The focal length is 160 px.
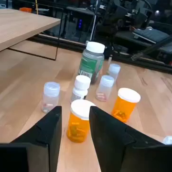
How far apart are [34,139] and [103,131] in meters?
0.036

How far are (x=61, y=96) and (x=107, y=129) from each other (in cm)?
32.3

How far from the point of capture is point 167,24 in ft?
4.671

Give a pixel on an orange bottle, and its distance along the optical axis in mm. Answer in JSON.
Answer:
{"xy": [79, 121], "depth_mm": 248}

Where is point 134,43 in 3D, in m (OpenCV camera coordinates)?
(0.300, -0.268, 1.028)

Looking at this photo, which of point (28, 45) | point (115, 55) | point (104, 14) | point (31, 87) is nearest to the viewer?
point (31, 87)

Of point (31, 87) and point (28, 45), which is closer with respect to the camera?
point (31, 87)

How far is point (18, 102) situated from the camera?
0.325m

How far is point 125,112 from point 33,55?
0.420 meters

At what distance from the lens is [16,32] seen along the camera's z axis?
0.275m

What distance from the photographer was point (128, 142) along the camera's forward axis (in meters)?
0.063

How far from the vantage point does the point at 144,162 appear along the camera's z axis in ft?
0.164

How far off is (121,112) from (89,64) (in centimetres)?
15.7

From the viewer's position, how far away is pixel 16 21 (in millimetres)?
355

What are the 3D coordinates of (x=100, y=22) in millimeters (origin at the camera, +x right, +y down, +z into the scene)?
(45, -206, 518)

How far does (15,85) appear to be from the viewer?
380 mm

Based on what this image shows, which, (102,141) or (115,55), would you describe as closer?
(102,141)

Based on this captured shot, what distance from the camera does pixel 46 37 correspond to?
0.774 m
